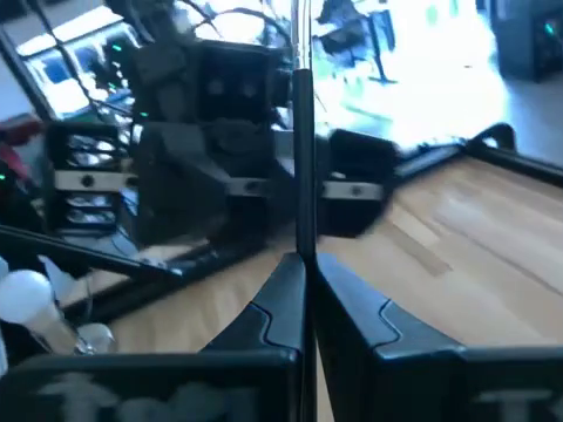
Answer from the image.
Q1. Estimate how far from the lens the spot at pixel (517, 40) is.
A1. It's roughly 2.90m from the lens.

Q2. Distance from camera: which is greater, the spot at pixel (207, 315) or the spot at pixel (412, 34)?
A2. The farther one is the spot at pixel (412, 34).

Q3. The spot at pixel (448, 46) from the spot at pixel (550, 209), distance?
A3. About 4.28m apart.

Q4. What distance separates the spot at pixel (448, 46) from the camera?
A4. Estimated at 4.05m.

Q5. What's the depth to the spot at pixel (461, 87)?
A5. 3.32m, roughly.

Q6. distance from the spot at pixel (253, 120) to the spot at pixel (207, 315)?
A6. Straight line: 0.34m.

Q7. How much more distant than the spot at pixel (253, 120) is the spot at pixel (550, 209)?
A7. The spot at pixel (550, 209) sits 0.22m further back.

